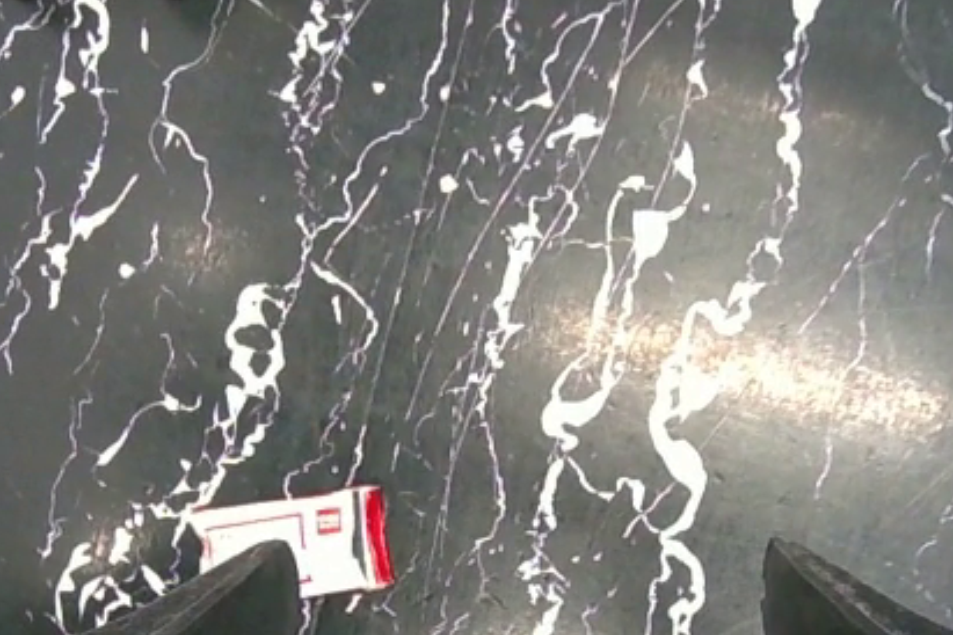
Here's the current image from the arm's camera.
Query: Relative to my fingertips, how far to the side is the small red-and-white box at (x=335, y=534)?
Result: left 7.3 cm
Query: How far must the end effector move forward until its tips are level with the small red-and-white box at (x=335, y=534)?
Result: 11.2 cm
